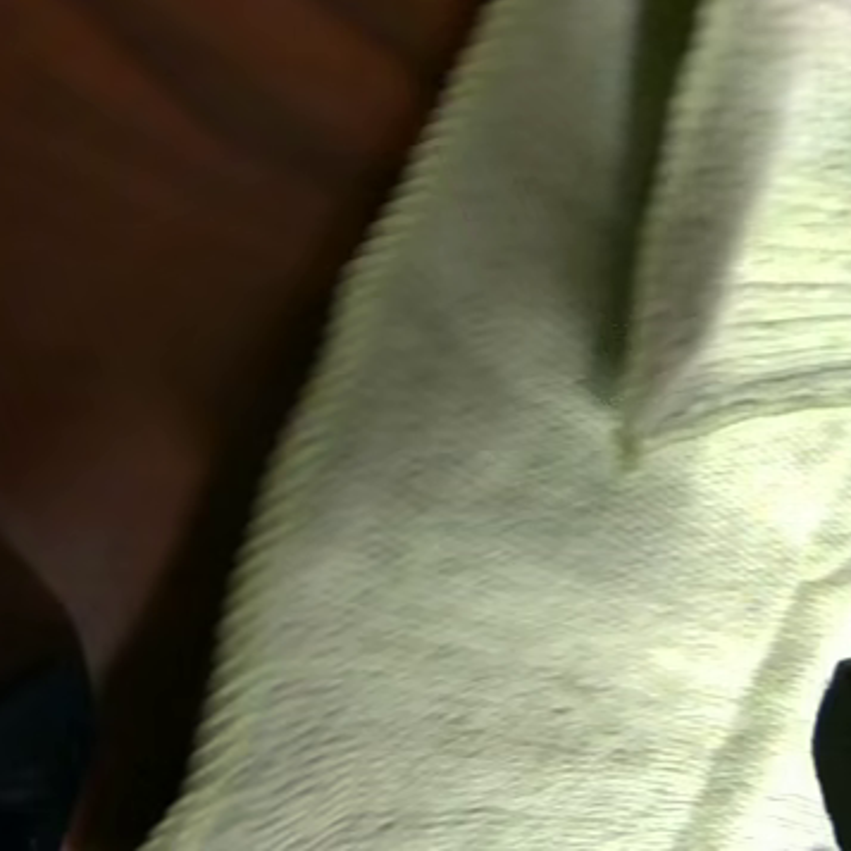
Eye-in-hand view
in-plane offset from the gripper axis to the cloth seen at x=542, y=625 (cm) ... 1.9 right and 2.6 down
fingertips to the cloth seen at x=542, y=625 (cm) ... 5.4
